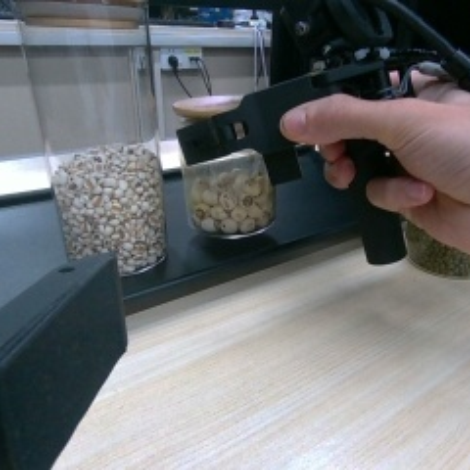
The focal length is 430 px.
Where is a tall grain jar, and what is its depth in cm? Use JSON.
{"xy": [87, 44], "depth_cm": 20.6}
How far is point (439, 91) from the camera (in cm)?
24.1
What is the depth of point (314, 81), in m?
0.236
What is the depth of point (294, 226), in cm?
35.3
